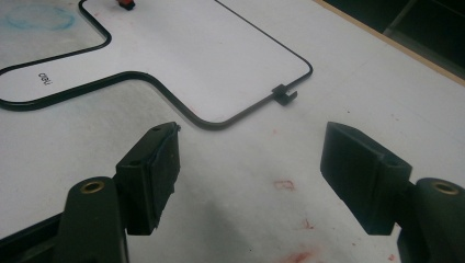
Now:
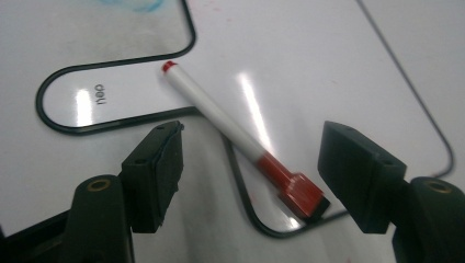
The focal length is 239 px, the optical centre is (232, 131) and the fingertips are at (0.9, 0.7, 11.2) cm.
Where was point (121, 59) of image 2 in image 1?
[53, 56]
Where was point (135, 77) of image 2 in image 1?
[71, 64]
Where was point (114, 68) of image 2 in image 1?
[51, 62]
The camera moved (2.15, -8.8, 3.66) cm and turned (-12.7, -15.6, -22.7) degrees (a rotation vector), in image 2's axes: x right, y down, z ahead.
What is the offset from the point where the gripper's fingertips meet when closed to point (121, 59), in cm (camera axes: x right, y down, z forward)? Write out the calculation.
Match in image 1: (53, 56)
Lens distortion: small
Without the rotation = (53, 56) rotated by (12.7, 15.6, 22.7) degrees = (173, -44)
Shift in y = -44 - 59 = -103 px
Pixels from centre = -44 - 131 = -175 px
Depth = (focal length * move down - pixels from centre * move ahead) / shift = (239 * (-8.8) - (-175) * 3.66) / (-103) = (-2103.2 - (-640.5)) / (-103) = -1462.7 / (-103) = 14.2 cm
Right of the camera = (x - centre x) * depth / focal length = (121 - 232) * 14.2 / 239 = -6.6 cm
Down from the camera = (y - centre y) * depth / focal length = (59 - 131) * 14.2 / 239 = -4.3 cm
From the fingertips = (right, down, depth) - fingertips = (-6.6, -4.3, 14.2) - (0.9, 0.7, 11.2) = (-7.5, -5.0, 3.0) cm
Between the fingers? no
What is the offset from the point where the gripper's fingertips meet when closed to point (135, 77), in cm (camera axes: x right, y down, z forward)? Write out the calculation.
Match in image 1: (71, 64)
Lens distortion: small
Without the rotation = (71, 64) rotated by (12.7, 15.6, 22.7) degrees = (185, -31)
Shift in y = -31 - 77 = -108 px
Pixels from centre = -31 - 131 = -162 px
Depth = (focal length * move down - pixels from centre * move ahead) / shift = (239 * (-8.8) - (-162) * 3.66) / (-108) = (-2103.2 - (-592.92)) / (-108) = -1510.28 / (-108) = 14.0 cm
Right of the camera = (x - centre x) * depth / focal length = (135 - 232) * 14.0 / 239 = -5.7 cm
Down from the camera = (y - centre y) * depth / focal length = (77 - 131) * 14.0 / 239 = -3.2 cm
From the fingertips = (right, down, depth) - fingertips = (-5.7, -3.2, 14.0) - (0.9, 0.7, 11.2) = (-6.6, -3.9, 2.8) cm
Between the fingers? no
